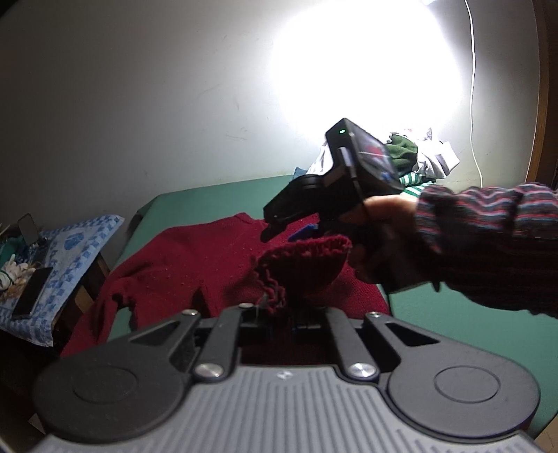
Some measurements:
lens-to-wall located at [366, 59] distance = 24 inches
lens-to-spot at [148, 276] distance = 15 inches
lens-to-spot at [288, 84] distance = 25 inches
lens-to-spot at [340, 22] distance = 22 inches
lens-to-spot at [394, 411] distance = 2 inches
